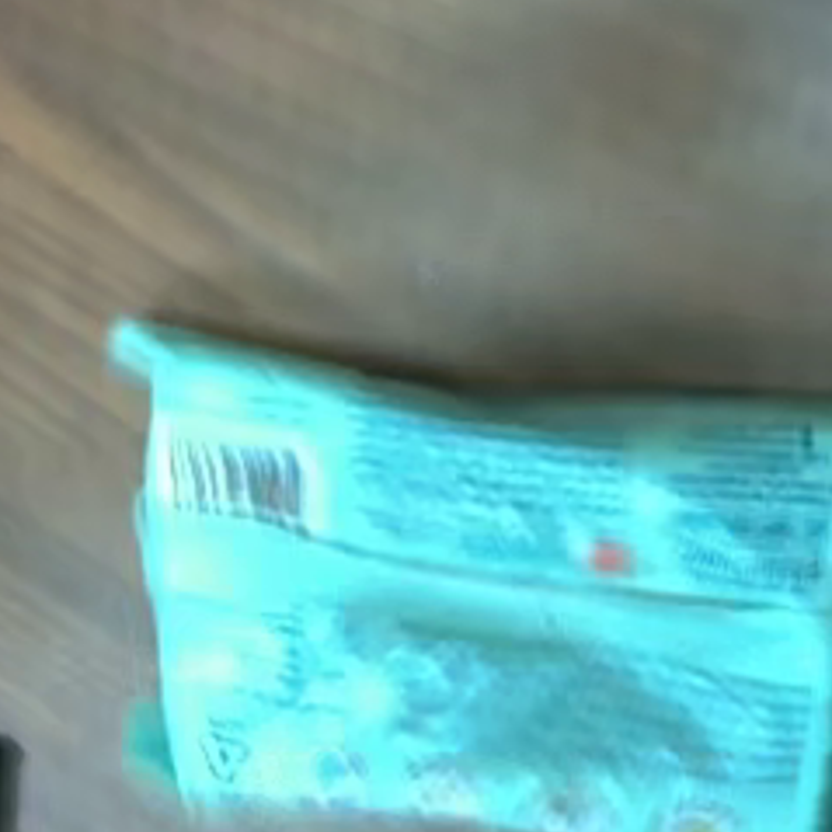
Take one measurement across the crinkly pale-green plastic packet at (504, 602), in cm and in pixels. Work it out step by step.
Physical size: about 7.2 cm
Opposite edges: (479, 825), (527, 400)
Size in the image = sqrt((527 - 479)^2 + (825 - 400)^2) = 428 px
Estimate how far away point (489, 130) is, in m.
0.18
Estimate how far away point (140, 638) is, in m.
0.21
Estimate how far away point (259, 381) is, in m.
0.18
